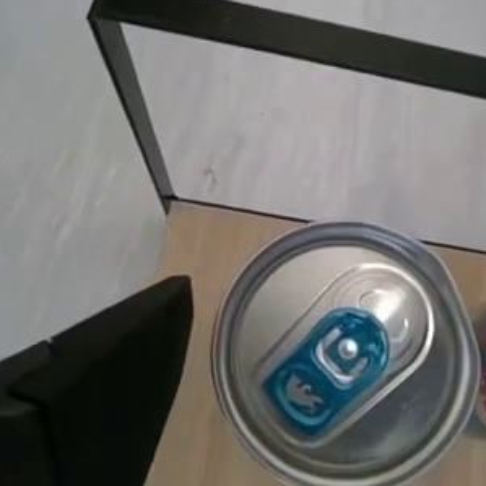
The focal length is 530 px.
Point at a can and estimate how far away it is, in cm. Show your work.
Pixel: (348, 363)
Opposite edges: (223, 410), (463, 308)
Apparent span = √((463 - 223)² + (410 - 308)²) = 261 px
Real span ≈ 6.4 cm
Distance from the camera = focal length × real span / apparent span = 530 × 6.4 / 261 = 13.0 cm
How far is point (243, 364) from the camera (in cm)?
12.7
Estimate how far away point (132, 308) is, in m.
0.09
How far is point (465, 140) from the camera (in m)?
0.33
